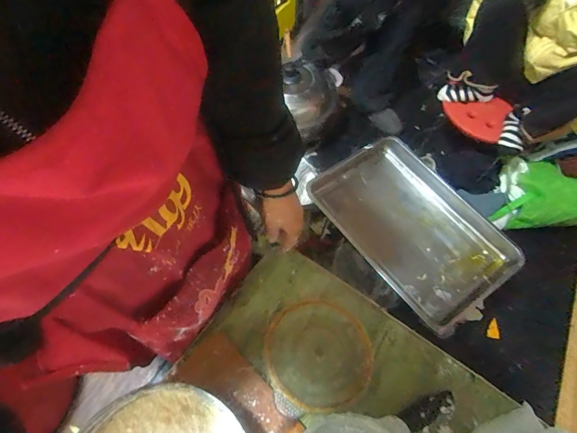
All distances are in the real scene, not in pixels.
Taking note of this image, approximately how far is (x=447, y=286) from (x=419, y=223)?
7.38 inches

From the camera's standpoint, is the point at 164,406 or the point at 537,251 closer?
the point at 164,406

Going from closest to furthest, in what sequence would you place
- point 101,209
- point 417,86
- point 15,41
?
point 15,41, point 101,209, point 417,86

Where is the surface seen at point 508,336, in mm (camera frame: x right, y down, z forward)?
(747, 409, 1231)

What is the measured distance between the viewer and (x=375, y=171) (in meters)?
1.084

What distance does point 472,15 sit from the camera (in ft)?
3.587

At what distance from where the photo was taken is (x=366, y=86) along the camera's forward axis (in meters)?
1.526

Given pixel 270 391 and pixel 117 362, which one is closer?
pixel 117 362

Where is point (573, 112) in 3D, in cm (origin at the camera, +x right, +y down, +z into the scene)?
(79.4, -29.1, 100.9)

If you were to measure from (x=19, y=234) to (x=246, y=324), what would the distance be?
0.483 m

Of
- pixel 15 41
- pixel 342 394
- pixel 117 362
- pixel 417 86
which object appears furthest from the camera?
pixel 417 86

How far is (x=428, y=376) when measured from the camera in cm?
61.0

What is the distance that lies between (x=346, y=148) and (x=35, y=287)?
160.8cm

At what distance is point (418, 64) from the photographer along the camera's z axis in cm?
144.4

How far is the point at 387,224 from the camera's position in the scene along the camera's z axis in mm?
1003

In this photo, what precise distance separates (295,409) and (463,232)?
27.69 inches

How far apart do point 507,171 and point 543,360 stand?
0.645 meters

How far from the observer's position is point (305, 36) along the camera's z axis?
52.21 inches

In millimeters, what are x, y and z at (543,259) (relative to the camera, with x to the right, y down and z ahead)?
(921, 155, 1306)

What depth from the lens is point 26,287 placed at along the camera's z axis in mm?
203

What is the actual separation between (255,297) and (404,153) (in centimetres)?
66.8

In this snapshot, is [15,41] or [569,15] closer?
[15,41]

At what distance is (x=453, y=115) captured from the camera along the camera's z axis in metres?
1.221
